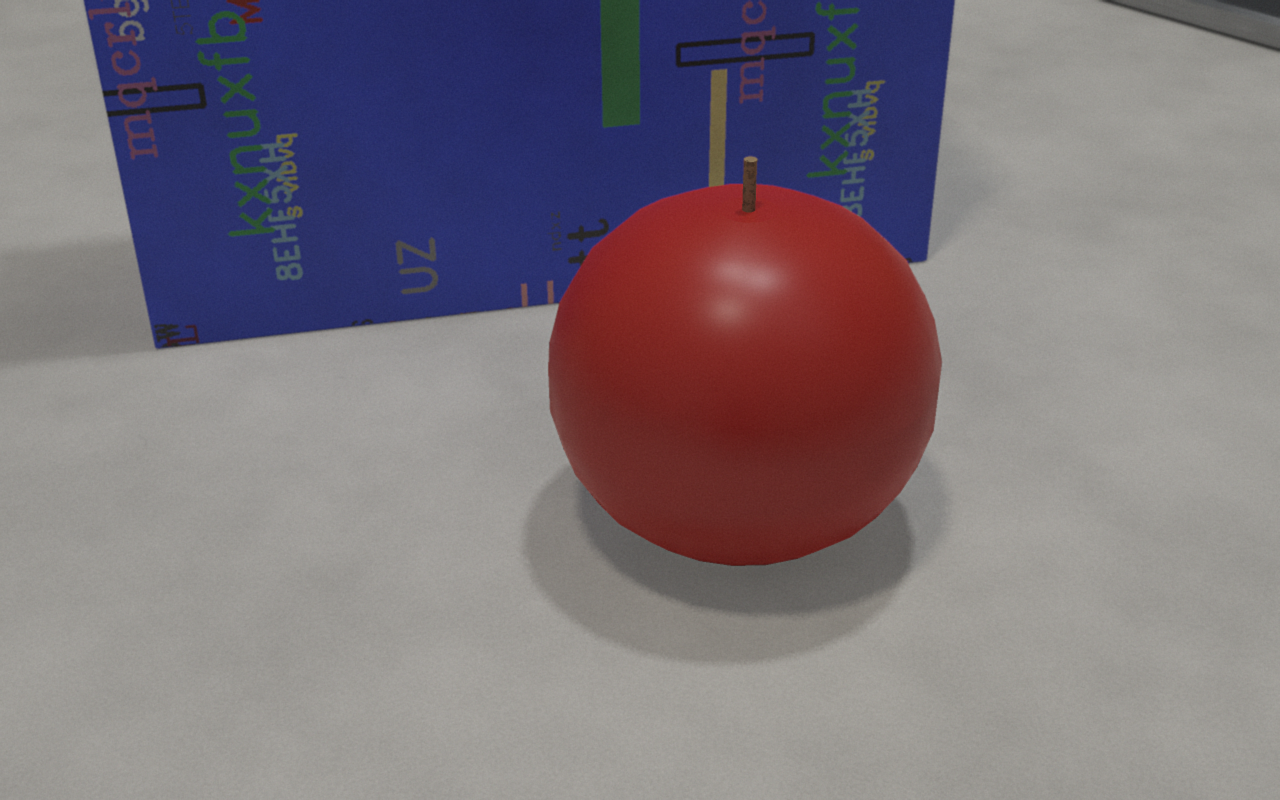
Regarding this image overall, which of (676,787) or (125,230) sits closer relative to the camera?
(676,787)

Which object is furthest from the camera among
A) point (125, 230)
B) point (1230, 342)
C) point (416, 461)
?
point (125, 230)

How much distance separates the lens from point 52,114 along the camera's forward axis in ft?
1.695

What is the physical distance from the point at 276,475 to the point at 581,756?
0.111m

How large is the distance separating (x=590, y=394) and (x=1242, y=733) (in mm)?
131

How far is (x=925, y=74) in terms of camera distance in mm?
391

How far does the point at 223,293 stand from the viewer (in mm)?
380

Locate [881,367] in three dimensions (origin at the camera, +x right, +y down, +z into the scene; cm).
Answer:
(4.3, -0.6, 27.3)

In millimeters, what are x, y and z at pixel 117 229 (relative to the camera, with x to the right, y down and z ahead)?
(-152, -50, 442)

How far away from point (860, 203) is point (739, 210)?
0.426 ft

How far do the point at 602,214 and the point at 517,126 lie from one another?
0.033m

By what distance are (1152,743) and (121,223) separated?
32.1 centimetres

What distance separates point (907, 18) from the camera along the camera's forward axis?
38.2cm

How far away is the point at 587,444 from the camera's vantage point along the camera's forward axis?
284mm

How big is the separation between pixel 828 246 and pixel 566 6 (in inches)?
4.62

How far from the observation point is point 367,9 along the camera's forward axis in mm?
350

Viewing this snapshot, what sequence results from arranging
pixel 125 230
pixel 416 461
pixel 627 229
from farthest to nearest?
pixel 125 230, pixel 416 461, pixel 627 229

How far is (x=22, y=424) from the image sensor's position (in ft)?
1.167

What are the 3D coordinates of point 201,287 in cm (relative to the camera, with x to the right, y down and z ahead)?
(-10.9, -2.8, 37.7)

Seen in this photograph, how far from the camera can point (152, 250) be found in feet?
1.212

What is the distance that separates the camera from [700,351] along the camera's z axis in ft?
0.876

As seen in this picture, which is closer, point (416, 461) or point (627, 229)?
point (627, 229)
